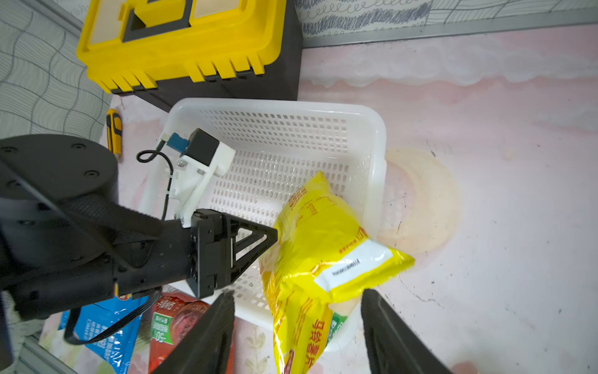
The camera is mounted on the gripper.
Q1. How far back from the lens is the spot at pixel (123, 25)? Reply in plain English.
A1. It's roughly 315 mm from the lens.

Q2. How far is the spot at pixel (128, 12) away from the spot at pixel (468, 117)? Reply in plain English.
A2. Best guess: 538 mm.

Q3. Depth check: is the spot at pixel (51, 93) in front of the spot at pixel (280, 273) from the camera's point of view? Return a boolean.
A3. False

